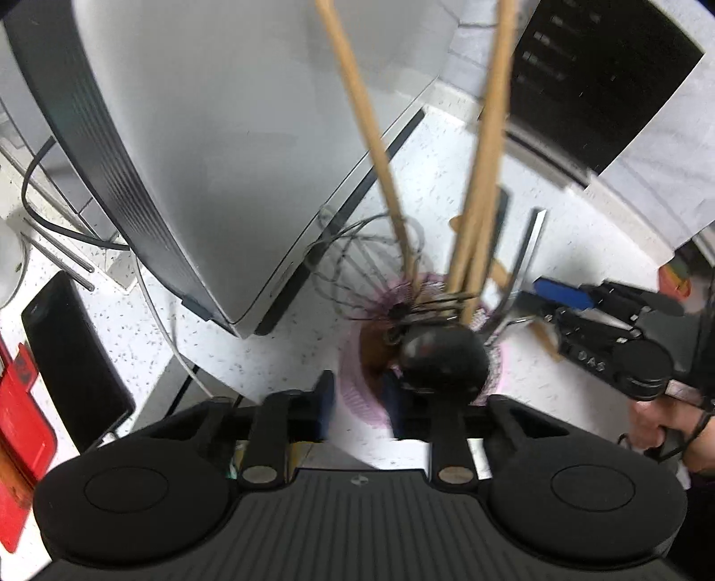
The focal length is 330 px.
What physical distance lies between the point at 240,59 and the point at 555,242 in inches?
13.79

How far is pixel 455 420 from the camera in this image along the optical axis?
0.253 feet

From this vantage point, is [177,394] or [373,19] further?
[177,394]

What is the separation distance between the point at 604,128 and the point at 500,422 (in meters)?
0.328

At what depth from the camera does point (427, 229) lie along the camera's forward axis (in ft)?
0.950

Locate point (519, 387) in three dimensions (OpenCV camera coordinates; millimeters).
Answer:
(139, 77, 254)

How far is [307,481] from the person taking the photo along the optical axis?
5.5 cm

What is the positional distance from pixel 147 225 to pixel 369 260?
19.0 centimetres

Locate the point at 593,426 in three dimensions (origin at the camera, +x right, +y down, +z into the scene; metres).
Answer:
(0.232, 0.127, 0.250)

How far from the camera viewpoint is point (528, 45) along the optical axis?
0.677ft

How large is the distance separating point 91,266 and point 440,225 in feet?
1.051

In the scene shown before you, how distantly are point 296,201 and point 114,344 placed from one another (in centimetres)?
18.7

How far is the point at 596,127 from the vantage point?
0.768 feet

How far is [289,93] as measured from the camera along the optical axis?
0.321 ft

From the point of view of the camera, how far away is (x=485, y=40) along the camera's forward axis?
256mm

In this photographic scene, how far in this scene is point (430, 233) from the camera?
28.8cm

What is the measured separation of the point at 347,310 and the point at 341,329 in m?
0.016

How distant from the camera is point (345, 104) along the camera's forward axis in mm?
146

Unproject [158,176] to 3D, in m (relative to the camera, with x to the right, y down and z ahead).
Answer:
(-0.051, -0.031, 0.070)

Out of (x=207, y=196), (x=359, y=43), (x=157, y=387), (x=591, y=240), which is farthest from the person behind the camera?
(x=591, y=240)

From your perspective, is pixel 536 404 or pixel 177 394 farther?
pixel 536 404

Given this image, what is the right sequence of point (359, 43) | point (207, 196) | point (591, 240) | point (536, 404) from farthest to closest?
point (591, 240) → point (536, 404) → point (359, 43) → point (207, 196)

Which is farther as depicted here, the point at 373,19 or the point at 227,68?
the point at 373,19
